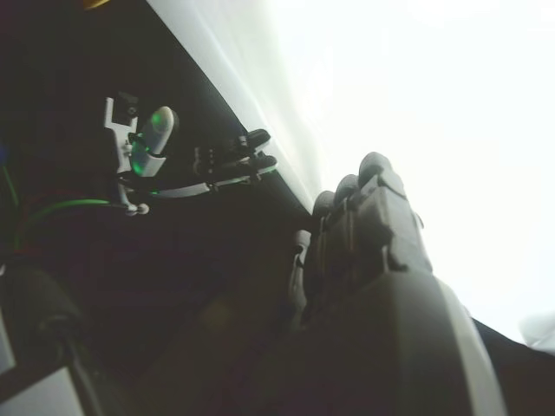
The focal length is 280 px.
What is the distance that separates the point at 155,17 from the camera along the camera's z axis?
16.01 inches

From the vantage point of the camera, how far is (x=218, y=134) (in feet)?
1.723

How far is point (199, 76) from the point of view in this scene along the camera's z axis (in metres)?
0.467

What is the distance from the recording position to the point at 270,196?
643 millimetres
